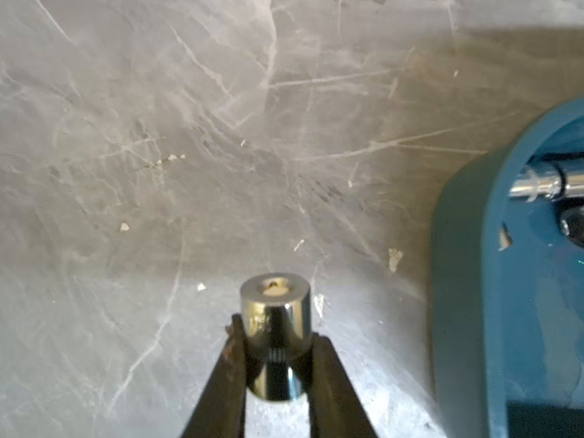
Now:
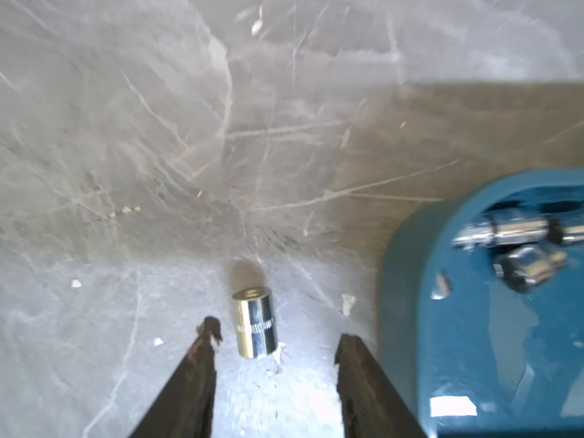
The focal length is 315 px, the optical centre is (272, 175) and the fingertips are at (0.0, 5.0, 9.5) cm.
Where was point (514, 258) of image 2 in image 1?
out of view
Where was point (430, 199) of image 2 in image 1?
[485, 151]
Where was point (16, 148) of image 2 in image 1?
[72, 97]
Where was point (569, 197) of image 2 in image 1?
out of view
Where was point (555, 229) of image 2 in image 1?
out of view
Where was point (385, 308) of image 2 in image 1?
[436, 264]
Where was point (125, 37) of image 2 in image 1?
out of view
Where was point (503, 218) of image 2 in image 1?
[574, 168]
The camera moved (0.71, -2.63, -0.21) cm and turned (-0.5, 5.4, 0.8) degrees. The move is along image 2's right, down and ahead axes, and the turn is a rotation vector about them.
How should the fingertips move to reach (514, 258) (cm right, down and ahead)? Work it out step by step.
Match in image 1: out of view, so can't triangulate
Depth ≈ 15.7 cm
Right of the camera ≈ 12.1 cm
Down from the camera ≈ 3.9 cm
Offset = (right, down, depth) − fingertips = (12.1, 3.9, 15.7) − (0.0, 5.0, 9.5) = (12.1, -1.1, 6.2) cm
Between the fingers? no
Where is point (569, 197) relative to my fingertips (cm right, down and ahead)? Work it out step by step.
Match in image 1: out of view, so can't triangulate
Depth ≈ 16.5 cm
Right of the camera = (x − centre x) × depth ÷ focal length = (569 − 272) × 16.5 ÷ 315 = 15.6 cm
Down from the camera = (y − centre y) × depth ÷ focal length = (197 − 175) × 16.5 ÷ 315 = 1.2 cm
Offset = (right, down, depth) − fingertips = (15.6, 1.2, 16.5) − (0.0, 5.0, 9.5) = (15.6, -3.8, 7.0) cm
Between the fingers? no
